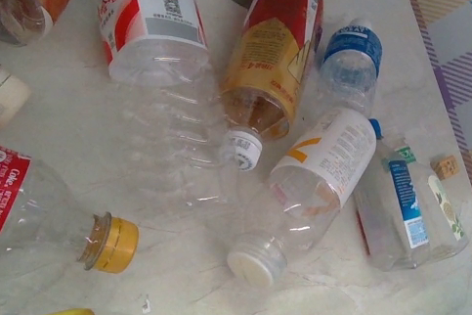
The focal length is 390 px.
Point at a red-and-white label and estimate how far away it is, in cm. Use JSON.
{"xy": [144, 4], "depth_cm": 23.5}
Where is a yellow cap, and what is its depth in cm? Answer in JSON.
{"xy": [115, 255], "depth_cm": 20.2}
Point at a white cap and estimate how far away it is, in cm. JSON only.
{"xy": [246, 144], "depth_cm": 28.2}
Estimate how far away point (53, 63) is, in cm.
24.8
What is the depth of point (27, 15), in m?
0.20
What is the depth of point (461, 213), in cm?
60.5
